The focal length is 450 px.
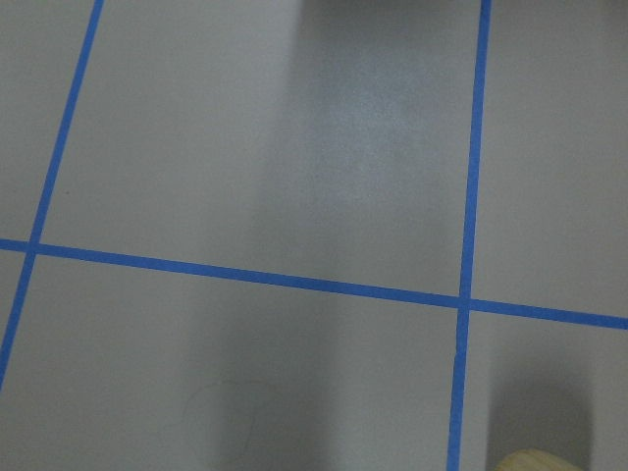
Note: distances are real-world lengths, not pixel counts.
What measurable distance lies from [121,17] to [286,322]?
358 mm

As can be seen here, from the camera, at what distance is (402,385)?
0.383m

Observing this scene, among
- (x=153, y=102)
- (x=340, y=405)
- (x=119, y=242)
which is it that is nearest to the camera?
(x=340, y=405)

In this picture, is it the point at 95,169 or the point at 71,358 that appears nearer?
the point at 71,358

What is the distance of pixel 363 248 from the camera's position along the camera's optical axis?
40.8 cm

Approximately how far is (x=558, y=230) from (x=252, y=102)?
0.307 m

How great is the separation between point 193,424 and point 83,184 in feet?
0.804

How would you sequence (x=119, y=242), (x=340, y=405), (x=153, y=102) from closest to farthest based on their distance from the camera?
(x=340, y=405) → (x=119, y=242) → (x=153, y=102)

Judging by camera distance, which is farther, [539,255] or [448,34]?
[448,34]

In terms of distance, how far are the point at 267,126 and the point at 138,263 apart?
17.6cm

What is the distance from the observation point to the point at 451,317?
0.392 meters

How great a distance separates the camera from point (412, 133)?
16.84 inches

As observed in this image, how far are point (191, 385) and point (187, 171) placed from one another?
19.5 cm

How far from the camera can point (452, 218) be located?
40.9 centimetres

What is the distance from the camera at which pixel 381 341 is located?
1.282 feet

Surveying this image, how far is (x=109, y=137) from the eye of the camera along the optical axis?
1.455ft

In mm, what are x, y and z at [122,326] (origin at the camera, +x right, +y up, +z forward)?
(-172, -82, 405)

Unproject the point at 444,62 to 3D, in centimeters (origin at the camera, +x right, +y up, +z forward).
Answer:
(12.6, 16.7, 44.1)

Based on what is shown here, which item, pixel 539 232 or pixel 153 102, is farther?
pixel 153 102

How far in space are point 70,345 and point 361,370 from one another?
0.849 feet

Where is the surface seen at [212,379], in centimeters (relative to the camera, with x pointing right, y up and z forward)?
(-8.9, -12.5, 39.1)

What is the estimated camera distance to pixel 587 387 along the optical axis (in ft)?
1.229

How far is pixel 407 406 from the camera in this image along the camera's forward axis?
14.91 inches
